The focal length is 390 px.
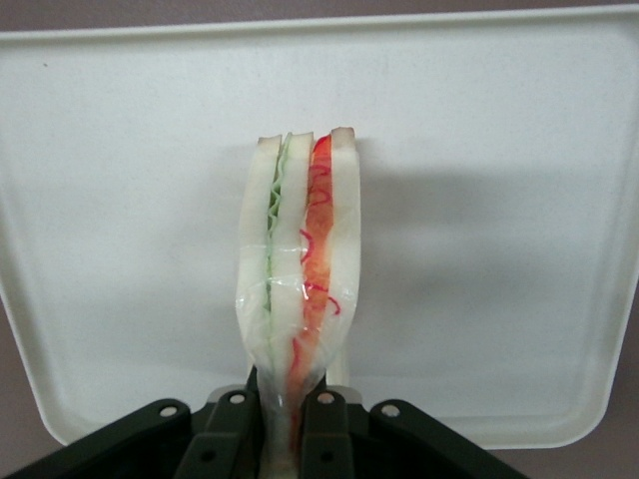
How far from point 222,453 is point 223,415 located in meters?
0.02

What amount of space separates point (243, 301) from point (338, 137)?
0.09 meters

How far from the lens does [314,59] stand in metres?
0.20

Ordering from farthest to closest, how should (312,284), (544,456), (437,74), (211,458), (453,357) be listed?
1. (544,456)
2. (453,357)
3. (437,74)
4. (312,284)
5. (211,458)

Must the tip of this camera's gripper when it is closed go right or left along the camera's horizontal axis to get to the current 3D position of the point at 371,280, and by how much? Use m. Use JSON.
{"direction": "right", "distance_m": 0.043}

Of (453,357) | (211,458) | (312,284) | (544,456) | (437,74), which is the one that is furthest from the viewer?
(544,456)

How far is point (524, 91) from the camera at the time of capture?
0.20 metres

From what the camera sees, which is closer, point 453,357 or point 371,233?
point 371,233

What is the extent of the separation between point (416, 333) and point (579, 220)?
117 mm

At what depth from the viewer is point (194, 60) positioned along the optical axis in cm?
20.0

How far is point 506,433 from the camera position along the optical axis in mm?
271

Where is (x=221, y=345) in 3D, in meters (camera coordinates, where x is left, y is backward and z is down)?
(0.067, -0.255, 0.067)

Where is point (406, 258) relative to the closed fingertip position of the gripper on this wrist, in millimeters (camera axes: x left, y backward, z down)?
(-63, -69, -44)

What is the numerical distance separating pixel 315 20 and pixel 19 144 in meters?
0.18

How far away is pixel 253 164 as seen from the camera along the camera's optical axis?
0.17 metres

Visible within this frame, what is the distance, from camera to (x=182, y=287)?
0.794 feet

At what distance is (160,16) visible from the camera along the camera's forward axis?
0.19 meters

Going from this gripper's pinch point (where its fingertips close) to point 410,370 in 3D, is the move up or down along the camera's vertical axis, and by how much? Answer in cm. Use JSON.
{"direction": "down", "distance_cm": 3.2}

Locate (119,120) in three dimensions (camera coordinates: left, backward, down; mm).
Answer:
(111, -210, -68)

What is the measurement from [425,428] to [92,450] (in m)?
0.08

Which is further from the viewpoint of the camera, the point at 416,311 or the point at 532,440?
the point at 532,440

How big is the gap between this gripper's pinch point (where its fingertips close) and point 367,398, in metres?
0.12

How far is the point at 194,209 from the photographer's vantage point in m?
0.23

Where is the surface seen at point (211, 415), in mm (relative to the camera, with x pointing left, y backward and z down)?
(31, -109, 48)

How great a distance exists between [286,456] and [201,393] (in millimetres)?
171

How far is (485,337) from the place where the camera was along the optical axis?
0.25 metres

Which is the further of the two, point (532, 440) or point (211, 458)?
point (532, 440)
